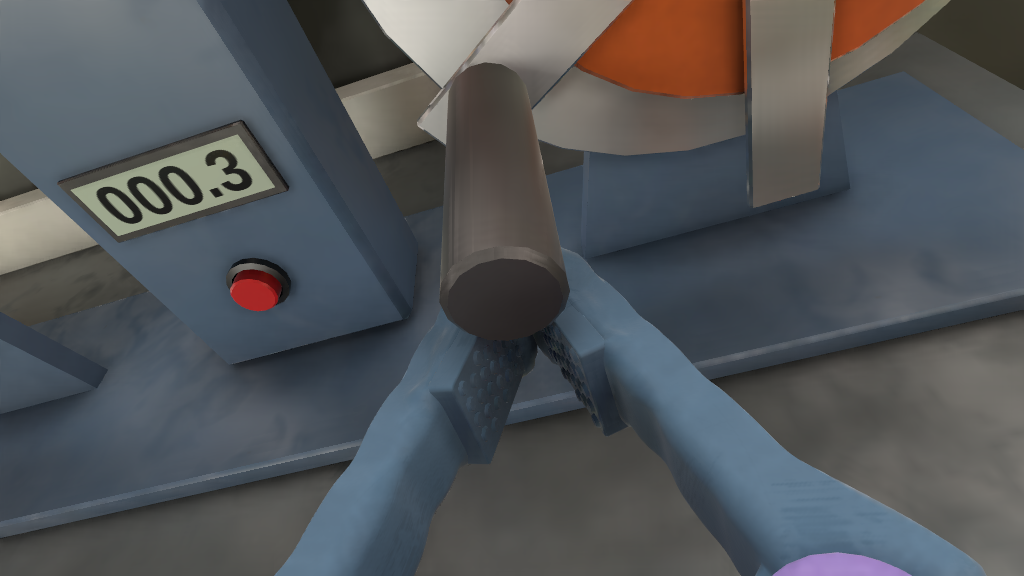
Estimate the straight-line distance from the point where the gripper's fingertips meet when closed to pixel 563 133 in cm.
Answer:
11.2

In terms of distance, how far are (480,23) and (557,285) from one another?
13.6 centimetres

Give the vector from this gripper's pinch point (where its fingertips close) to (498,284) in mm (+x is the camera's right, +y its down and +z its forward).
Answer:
(-6, -4, -42)

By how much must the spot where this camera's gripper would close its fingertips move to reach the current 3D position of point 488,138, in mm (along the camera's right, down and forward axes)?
(-9, -36, -18)

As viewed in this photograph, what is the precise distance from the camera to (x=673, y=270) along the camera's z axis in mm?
273

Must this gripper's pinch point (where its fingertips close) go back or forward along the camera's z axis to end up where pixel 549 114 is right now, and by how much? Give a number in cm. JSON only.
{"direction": "forward", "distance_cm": 8.2}

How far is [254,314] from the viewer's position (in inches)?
11.35

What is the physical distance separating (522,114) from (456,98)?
21 mm

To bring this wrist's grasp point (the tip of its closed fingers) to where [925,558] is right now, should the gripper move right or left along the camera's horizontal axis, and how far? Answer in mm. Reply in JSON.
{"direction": "right", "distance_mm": 37}

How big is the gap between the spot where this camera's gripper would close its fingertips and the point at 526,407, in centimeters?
11.9

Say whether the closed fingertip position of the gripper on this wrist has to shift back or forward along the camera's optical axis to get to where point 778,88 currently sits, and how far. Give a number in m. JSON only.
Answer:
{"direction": "forward", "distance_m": 0.026}

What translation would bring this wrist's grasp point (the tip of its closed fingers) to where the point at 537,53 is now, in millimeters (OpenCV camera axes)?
(4, -68, 14)

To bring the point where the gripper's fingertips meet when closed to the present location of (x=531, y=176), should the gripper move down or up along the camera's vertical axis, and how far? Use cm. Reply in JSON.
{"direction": "up", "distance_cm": 2.6}

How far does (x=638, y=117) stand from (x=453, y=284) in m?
0.158

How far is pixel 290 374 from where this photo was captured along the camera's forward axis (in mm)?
301

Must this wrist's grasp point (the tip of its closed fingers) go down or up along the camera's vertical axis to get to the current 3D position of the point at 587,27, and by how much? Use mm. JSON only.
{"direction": "up", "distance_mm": 74}

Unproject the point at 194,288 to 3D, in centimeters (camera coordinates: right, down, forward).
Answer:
(-16.1, 0.0, 27.3)

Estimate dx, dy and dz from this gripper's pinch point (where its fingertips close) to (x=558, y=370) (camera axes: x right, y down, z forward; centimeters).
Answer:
(1.8, 3.5, 11.4)

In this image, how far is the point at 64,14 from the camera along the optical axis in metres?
0.185

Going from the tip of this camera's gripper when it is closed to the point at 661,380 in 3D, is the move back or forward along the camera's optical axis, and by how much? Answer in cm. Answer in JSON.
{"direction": "back", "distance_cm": 5.0}
